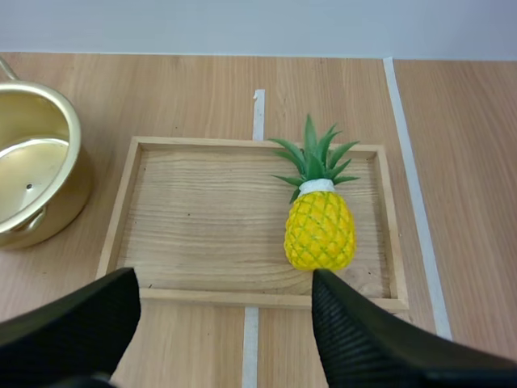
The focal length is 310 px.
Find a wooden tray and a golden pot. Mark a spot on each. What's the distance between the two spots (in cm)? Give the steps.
Wooden tray: pixel (202, 208), depth ≈ 30.5 cm
Golden pot: pixel (45, 171), depth ≈ 32.3 cm
Difference in the image plane ≈ 17.1 cm
Depth difference = 32.3 − 30.5 = 1.8 cm
Distance = √(difference in the image plane² + depth difference²) = √(17.1² + 1.8²) = 17.2 cm
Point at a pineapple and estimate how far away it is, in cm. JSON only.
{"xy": [320, 228], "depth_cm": 23.6}
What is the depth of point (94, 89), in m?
0.38
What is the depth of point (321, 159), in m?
0.27
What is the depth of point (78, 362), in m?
0.08
